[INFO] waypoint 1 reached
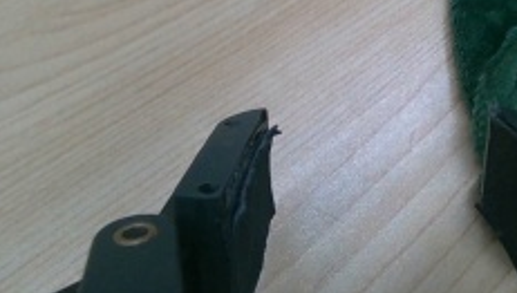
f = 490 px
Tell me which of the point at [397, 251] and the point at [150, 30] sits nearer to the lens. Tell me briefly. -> the point at [397, 251]
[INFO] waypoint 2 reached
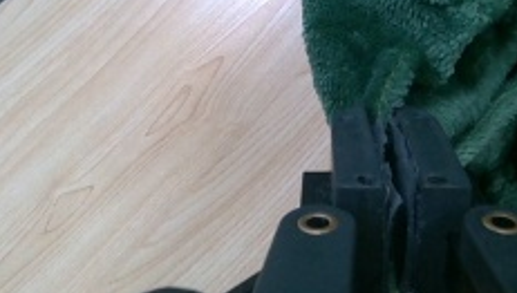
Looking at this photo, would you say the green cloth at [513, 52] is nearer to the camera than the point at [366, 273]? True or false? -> False.
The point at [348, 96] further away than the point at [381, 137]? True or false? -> True.
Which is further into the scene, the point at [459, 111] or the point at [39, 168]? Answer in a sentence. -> The point at [39, 168] is further.
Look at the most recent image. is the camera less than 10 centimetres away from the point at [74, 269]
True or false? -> False.
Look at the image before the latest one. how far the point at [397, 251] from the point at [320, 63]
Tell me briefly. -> Looks like 6.4 centimetres.
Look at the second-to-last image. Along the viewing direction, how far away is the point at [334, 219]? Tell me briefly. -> Roughly 14.2 centimetres.
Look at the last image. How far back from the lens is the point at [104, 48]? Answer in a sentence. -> The point at [104, 48] sits about 32.1 centimetres away.
